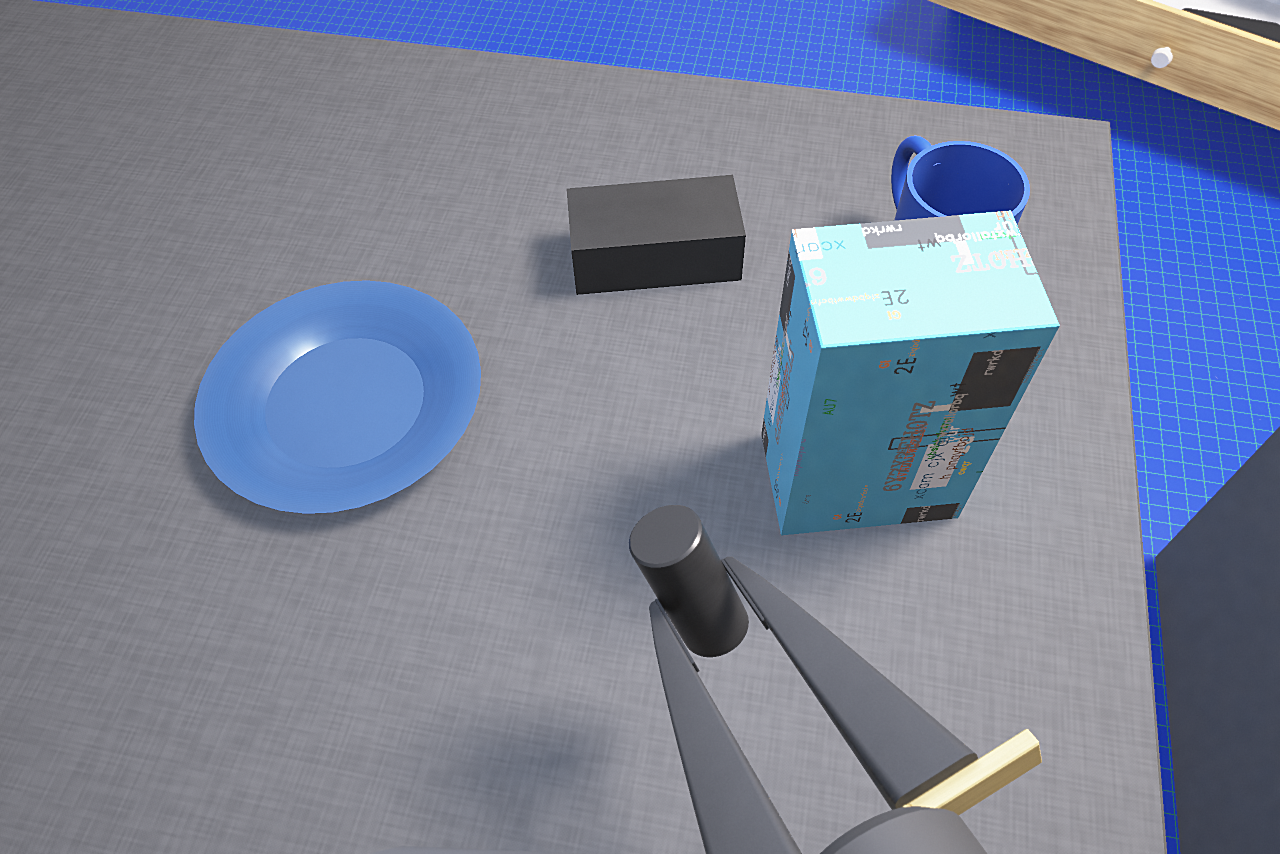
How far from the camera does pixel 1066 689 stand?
487mm

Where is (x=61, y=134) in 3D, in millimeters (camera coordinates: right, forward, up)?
(-428, 730, 217)

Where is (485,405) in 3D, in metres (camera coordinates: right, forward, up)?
(-0.092, 0.588, 0.013)

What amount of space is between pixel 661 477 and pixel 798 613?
20.9cm

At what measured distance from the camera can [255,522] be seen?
548 millimetres

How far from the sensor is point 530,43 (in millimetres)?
1794

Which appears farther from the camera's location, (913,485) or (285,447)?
(285,447)

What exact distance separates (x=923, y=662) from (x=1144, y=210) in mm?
1300

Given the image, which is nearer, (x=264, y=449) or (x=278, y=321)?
(x=264, y=449)

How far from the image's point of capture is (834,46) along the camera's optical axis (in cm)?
176.9

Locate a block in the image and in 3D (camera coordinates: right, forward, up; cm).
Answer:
(656,234), at (1.0, 60.5, 11.8)

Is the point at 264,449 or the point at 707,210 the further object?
the point at 707,210

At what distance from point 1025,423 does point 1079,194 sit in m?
0.201

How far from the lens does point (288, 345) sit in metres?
0.606

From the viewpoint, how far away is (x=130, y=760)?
0.478 metres

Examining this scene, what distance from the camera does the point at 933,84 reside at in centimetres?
170.6

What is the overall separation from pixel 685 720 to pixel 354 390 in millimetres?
335

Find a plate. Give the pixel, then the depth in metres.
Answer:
(337, 397), 0.589 metres

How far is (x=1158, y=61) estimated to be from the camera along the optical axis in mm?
1433
